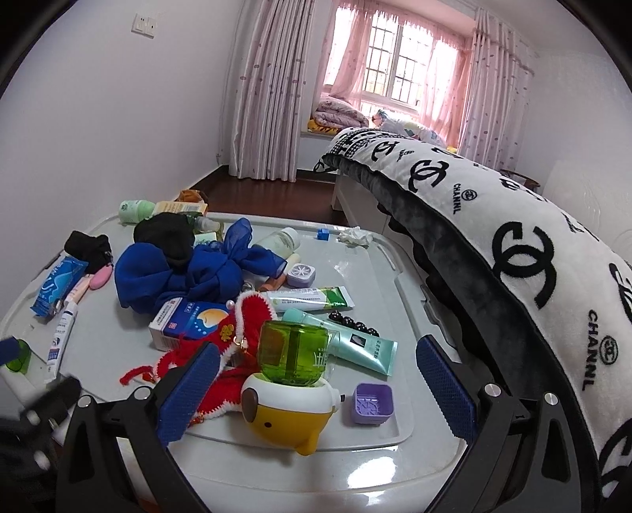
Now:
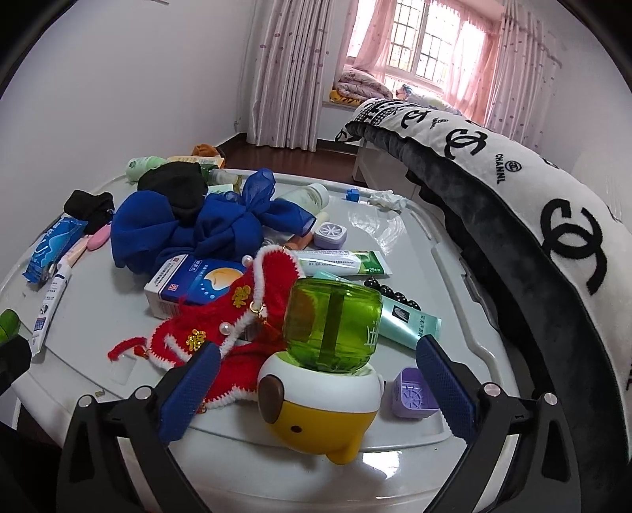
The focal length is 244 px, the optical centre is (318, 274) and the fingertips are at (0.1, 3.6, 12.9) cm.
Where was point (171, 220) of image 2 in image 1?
[166, 269]
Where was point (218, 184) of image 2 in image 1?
[203, 231]
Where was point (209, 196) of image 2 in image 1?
[197, 247]
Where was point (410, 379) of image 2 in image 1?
[368, 393]
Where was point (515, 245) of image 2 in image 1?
[468, 270]
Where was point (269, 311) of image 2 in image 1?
[249, 343]
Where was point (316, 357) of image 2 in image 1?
[282, 375]
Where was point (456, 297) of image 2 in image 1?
[415, 321]
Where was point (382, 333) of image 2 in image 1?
[342, 356]
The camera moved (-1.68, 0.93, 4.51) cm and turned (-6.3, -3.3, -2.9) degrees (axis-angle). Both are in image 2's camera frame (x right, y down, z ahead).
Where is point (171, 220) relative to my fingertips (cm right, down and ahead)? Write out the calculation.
Same point in image 1: (166, 269)
Lens distortion: too large to triangulate
Depth by eye ~ 17.3 cm
Right of the camera ~ -12.2 cm
Down from the camera ~ -4.5 cm
Offset = (right, down, depth) - fingertips = (-12.2, -4.5, 17.3) - (0.1, 3.6, 12.9) = (-12.3, -8.1, 4.4) cm
Between the fingers? no
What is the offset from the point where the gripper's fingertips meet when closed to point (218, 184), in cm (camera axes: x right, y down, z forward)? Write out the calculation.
Same point in image 1: (203, 231)
Lens distortion: too large to triangulate
Depth by eye ~ 28.9 cm
Right of the camera ~ -13.3 cm
Down from the camera ~ -12.0 cm
Offset = (right, down, depth) - fingertips = (-13.3, -12.0, 28.9) - (0.1, 3.6, 12.9) = (-13.4, -15.6, 16.0) cm
Between the fingers? no
